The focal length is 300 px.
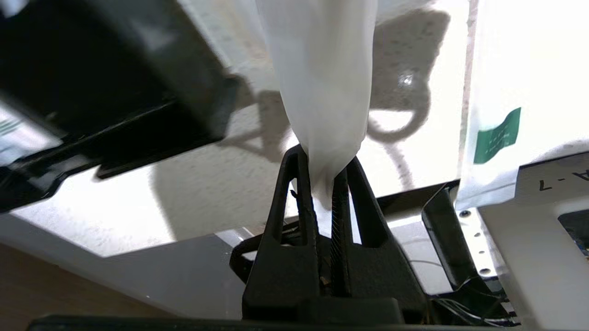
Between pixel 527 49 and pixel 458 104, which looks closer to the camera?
pixel 527 49

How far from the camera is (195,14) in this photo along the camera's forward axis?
146mm

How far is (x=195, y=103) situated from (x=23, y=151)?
0.521 feet

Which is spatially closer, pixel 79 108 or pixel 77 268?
pixel 79 108

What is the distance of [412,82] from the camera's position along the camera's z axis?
6.40 inches

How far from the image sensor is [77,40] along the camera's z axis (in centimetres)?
14.4

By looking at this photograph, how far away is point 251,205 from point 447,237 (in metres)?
0.216

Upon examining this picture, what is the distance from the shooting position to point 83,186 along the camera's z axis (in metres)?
0.266

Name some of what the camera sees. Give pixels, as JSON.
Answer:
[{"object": "long translucent-white packet", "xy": [321, 78]}]

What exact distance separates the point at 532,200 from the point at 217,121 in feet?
0.876

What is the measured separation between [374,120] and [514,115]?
0.076 m

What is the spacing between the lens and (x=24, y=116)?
0.598ft

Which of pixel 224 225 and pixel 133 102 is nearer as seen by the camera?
pixel 133 102

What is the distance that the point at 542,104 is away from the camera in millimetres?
164

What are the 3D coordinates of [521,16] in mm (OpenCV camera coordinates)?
(101, -68, 132)

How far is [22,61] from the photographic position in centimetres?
15.5

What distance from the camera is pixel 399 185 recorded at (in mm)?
225

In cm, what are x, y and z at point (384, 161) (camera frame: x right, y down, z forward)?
(6.3, -0.6, 20.8)
